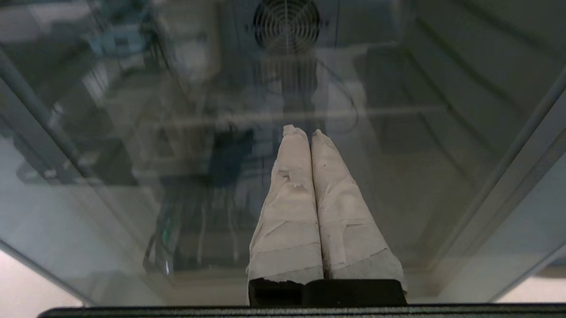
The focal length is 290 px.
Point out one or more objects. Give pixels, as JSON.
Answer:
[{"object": "round fan", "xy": [286, 24]}]

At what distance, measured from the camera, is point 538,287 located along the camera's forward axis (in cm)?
34.4
